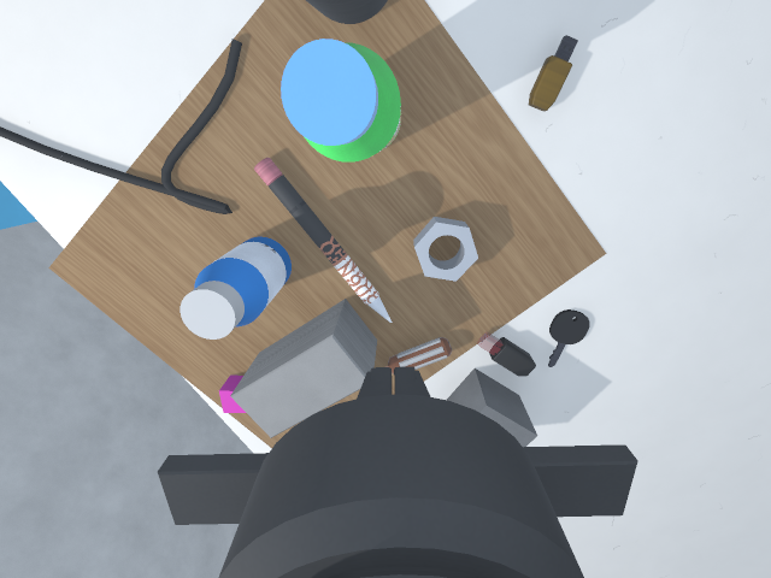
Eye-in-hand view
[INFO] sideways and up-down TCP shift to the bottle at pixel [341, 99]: 1.7 cm left; 9.1 cm up
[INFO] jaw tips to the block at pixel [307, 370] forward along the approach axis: 9.7 cm
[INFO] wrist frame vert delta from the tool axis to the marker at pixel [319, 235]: 1.7 cm up
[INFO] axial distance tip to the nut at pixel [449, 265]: 14.1 cm
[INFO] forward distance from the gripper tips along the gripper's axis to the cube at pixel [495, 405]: 11.3 cm
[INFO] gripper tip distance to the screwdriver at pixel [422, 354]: 16.1 cm
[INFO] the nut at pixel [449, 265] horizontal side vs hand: right
